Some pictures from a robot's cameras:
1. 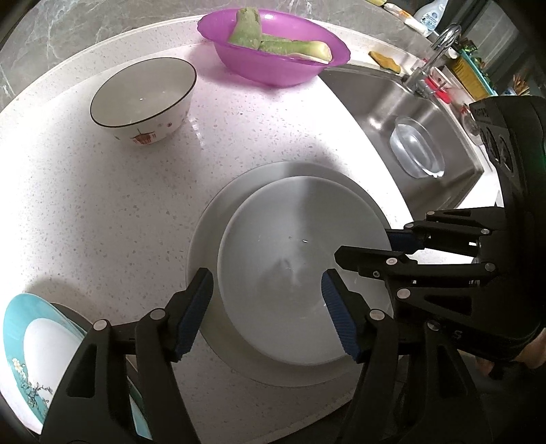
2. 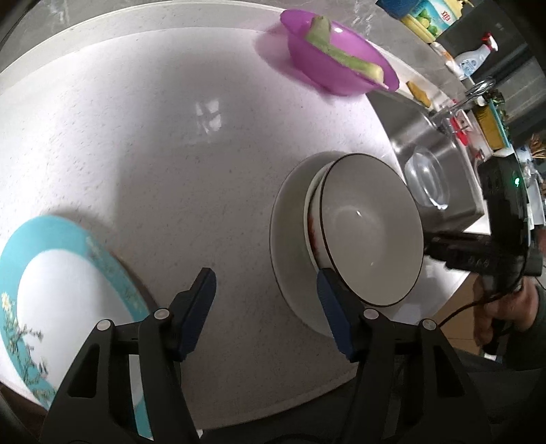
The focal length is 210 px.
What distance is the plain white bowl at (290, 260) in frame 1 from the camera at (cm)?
approximately 17.6 cm

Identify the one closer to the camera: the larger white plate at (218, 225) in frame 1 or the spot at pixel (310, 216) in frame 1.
the larger white plate at (218, 225) in frame 1

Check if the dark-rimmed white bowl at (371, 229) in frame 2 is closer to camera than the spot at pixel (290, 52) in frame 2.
yes

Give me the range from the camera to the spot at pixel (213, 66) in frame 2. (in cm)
approximately 25.6 cm

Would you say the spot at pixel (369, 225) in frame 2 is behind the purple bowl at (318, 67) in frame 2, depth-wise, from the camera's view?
no

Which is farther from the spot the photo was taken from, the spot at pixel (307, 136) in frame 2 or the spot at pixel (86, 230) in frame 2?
the spot at pixel (307, 136) in frame 2

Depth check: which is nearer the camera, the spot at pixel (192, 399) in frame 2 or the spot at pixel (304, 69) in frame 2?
the spot at pixel (192, 399) in frame 2

